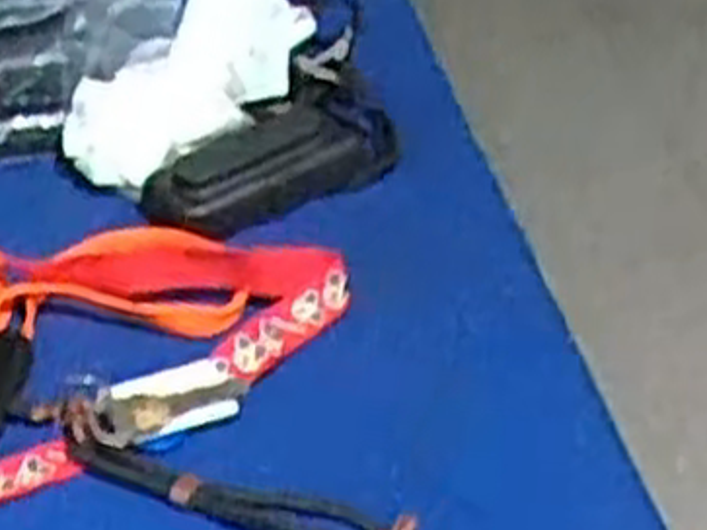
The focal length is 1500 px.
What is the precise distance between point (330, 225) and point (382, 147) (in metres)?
0.082

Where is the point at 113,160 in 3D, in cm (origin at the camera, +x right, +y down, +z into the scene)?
(-12.0, -5.2, 74.5)

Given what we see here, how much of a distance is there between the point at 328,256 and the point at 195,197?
0.285 feet

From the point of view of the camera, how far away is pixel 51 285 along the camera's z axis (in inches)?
25.74

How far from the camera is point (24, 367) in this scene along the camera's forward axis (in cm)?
60.7

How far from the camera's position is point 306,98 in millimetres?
772

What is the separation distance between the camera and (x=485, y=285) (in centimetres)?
70.9

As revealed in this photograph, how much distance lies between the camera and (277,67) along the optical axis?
0.746 m

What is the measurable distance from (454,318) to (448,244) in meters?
0.059

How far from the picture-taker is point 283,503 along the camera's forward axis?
1.811 ft

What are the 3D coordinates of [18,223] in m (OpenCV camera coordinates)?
(-0.173, -0.022, 0.766)

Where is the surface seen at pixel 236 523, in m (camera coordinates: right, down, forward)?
(-0.043, 0.095, 0.548)

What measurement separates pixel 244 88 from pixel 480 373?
0.192 m

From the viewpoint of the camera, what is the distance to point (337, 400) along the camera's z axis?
630 millimetres

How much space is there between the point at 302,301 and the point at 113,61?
19.3cm

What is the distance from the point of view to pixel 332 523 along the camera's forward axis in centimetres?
54.9

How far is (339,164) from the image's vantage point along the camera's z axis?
2.522ft
